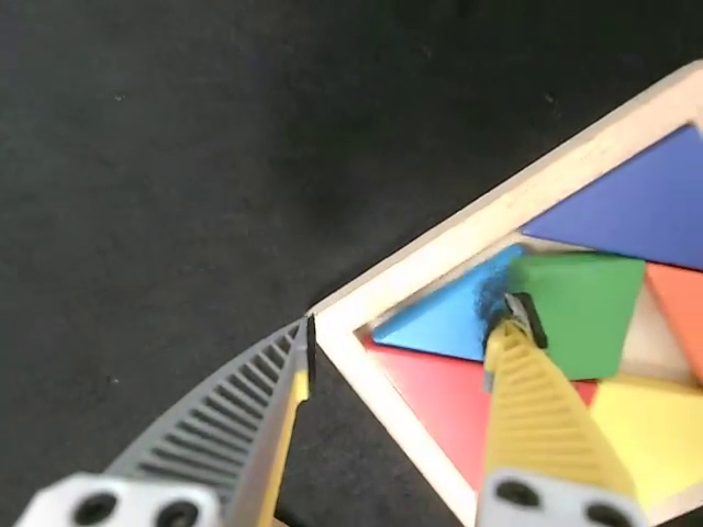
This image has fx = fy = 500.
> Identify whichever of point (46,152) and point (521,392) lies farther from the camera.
point (46,152)
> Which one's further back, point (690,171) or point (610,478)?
point (690,171)
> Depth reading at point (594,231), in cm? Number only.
12.4
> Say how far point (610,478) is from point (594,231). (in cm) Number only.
6.6
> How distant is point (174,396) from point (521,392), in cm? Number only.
10.6
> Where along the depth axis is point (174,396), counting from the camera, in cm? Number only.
15.6
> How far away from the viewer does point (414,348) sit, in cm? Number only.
13.9
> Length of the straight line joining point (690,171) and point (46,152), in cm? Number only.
15.9
